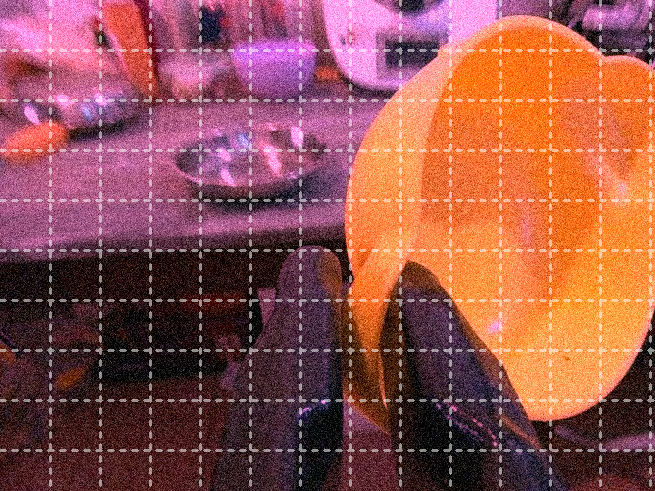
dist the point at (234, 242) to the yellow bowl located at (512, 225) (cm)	25.8
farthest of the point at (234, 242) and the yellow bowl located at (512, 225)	point at (234, 242)
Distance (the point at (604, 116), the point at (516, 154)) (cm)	3.2
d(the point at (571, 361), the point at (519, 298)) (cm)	3.1
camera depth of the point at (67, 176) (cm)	45.1
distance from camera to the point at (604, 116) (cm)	15.2
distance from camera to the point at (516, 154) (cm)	16.6
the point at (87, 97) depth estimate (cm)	55.9
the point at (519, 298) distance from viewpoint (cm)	17.0
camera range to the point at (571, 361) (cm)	14.7
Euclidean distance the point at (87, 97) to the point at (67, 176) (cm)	17.0
